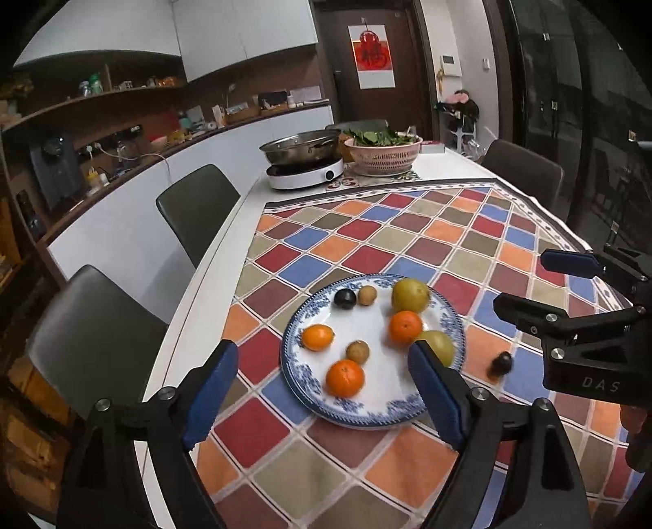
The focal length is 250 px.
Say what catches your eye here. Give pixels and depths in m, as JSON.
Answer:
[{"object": "white table", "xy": [228, 261], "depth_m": 0.488}, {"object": "induction cooker", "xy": [306, 173], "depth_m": 0.665}, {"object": "checked tablecloth", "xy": [408, 236], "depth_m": 0.442}, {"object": "blue-and-white plate", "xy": [296, 354], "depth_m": 0.282}, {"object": "stray dark plum", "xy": [501, 363], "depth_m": 0.206}, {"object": "steel pan", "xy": [302, 147], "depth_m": 0.630}]

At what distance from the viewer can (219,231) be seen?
0.611m

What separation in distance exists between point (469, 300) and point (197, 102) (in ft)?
7.696

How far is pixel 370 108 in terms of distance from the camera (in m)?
1.867

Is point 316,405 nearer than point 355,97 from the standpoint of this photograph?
Yes

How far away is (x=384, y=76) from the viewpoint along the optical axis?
1.656 m

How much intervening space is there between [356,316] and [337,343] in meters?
0.047

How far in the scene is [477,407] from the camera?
6.4cm

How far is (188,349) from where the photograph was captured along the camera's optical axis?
325mm

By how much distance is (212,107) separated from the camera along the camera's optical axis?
1.607 metres

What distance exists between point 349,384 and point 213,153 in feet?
5.756

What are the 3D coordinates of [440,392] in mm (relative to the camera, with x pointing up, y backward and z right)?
(-43, -78, 43)

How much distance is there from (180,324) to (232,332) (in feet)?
0.371

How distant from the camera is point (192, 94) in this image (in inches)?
58.77

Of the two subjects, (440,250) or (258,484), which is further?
(440,250)

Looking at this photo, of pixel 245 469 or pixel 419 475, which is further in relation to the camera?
pixel 245 469

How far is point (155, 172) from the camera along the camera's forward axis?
908 millimetres

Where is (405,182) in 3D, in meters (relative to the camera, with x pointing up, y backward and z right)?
(0.271, -0.654, 0.235)
